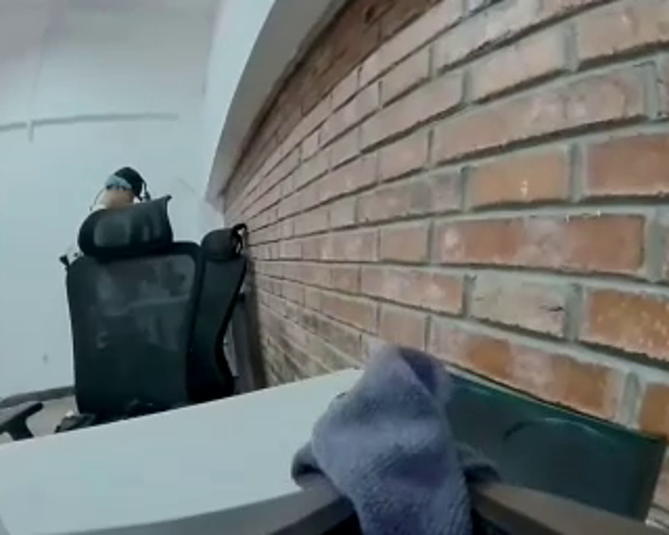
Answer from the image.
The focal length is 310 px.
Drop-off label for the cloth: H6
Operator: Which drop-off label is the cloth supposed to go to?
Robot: H6
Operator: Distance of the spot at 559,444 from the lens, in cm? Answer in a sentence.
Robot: The distance between the camera and the spot at 559,444 comes out to 16.7 cm.
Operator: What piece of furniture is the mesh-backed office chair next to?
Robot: The white table
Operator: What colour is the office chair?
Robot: The office chair is black.
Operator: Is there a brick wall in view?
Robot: Yes, there is.
